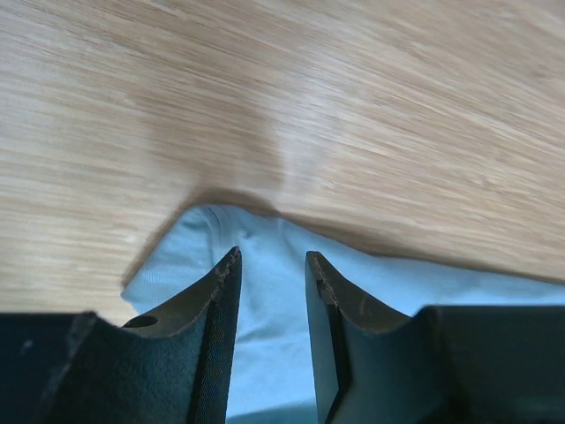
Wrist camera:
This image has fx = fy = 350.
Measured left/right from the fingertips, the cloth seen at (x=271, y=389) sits 6mm left.
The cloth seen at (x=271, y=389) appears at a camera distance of 271mm.
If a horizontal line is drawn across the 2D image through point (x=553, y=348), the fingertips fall above it.
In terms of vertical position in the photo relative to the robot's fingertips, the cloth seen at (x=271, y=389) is further down.
